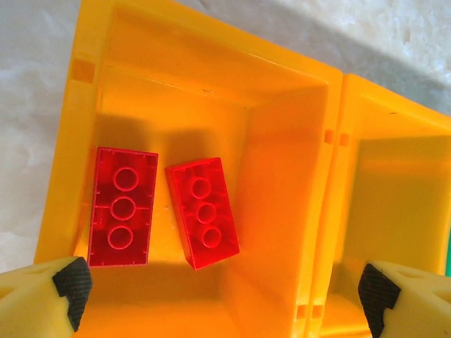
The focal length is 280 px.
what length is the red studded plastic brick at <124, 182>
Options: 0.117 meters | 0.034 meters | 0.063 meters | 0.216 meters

0.063 meters

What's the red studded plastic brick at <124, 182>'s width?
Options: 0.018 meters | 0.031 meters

0.031 meters

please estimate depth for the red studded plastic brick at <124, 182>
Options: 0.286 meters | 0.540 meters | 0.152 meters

0.152 meters

